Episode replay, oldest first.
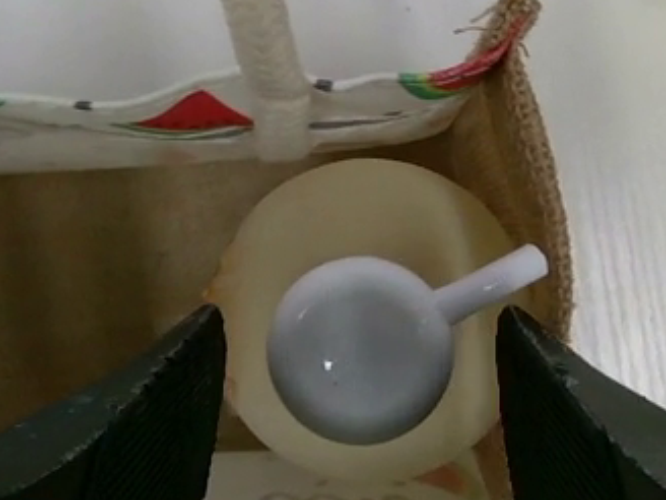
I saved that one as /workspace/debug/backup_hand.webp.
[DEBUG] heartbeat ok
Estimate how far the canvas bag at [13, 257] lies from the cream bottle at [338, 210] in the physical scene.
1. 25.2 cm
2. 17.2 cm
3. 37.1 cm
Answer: 2.
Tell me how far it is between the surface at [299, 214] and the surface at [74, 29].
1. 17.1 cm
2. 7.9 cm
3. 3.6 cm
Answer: 1.
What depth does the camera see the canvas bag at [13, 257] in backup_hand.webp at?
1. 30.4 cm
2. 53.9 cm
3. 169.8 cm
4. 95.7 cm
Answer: 1.
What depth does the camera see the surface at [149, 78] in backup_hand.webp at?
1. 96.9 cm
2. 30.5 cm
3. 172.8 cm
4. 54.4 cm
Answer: 2.
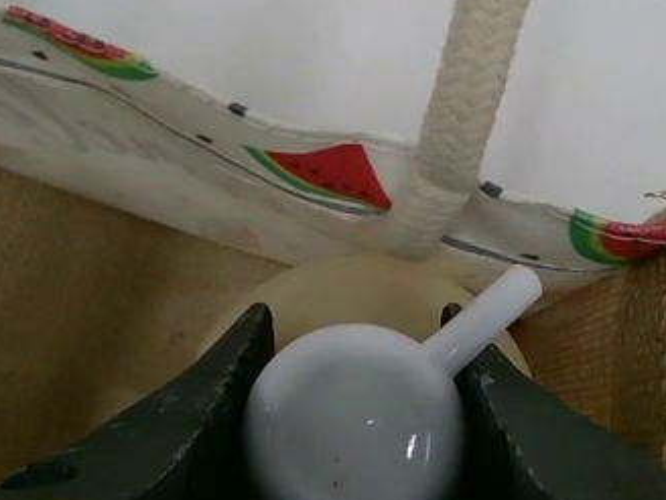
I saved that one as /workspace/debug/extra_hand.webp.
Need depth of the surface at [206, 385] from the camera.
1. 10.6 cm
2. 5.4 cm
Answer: 1.
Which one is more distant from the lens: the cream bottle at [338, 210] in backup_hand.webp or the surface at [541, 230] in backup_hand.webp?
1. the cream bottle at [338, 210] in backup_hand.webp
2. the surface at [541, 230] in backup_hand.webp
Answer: 1.
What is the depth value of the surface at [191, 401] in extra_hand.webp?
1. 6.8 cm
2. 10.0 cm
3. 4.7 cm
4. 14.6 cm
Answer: 2.
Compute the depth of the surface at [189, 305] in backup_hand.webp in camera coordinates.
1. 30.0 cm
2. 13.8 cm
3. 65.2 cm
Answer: 1.
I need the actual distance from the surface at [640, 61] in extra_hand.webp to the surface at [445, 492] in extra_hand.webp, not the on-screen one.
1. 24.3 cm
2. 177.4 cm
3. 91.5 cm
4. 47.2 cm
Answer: 1.
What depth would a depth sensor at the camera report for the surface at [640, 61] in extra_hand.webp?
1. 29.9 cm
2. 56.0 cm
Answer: 1.
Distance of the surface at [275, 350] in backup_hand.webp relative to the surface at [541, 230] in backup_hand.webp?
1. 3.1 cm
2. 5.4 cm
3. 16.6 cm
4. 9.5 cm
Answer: 2.
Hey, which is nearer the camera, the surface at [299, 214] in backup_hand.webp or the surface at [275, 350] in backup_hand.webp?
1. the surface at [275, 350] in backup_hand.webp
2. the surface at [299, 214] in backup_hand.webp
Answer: 1.
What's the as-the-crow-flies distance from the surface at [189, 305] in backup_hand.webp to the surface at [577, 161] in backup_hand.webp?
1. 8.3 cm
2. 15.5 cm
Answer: 2.
